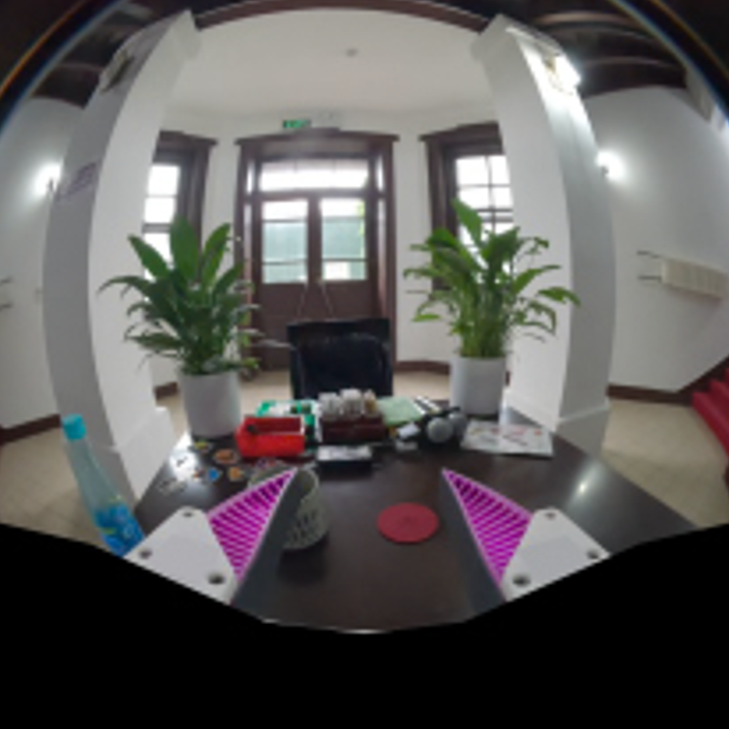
Of the dark round table @ <366, 567> and the red round coaster @ <408, 521>, the shallower in depth is the dark round table.
The depth gap between the spot at pixel <139, 536> and the farther wooden door @ <316, 235> is 341 cm.
The distance from the dark round table @ <366, 567> to the wooden door @ <316, 235> is 390 cm.
From the camera's viewpoint, the closer of the spot at pixel <553, 313> and the spot at pixel <352, 263> is the spot at pixel <553, 313>.
The spot at pixel <295, 320> has a depth from the camera of 393 cm.
Out of the spot at pixel <624, 387> and the spot at pixel <330, 161>, the one further from the camera is the spot at pixel <330, 161>.
The camera is separated from the spot at pixel <461, 394> by 79 cm.
